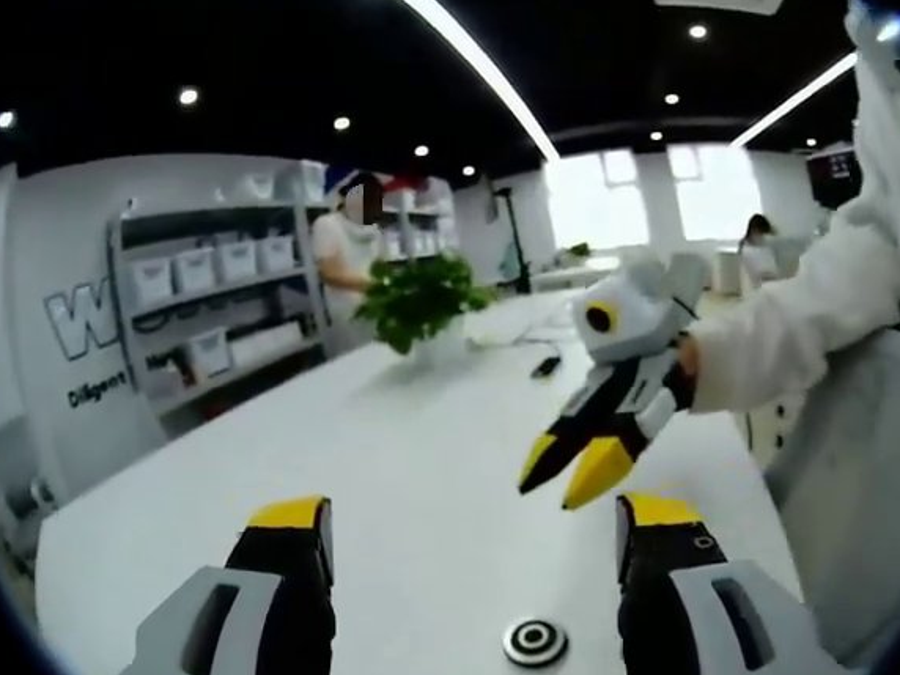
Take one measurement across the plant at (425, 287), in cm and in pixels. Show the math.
True size ~ 27.8 cm
Endpoints: (371, 320), (467, 263)
Size in pixels = sqrt((467 - 371)**2 + (320 - 263)**2) = 112 px
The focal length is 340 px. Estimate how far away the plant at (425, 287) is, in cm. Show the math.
Distance from the camera = focal length * true size / size in pixels = 340 * 27.8 / 112 = 84.4 cm
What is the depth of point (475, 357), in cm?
88.8
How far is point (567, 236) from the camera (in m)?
4.893
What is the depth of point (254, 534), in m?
0.073
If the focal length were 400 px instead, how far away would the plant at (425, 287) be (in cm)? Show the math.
Distance from the camera = focal length * true size / size in pixels = 400 * 27.8 / 112 = 99.3 cm
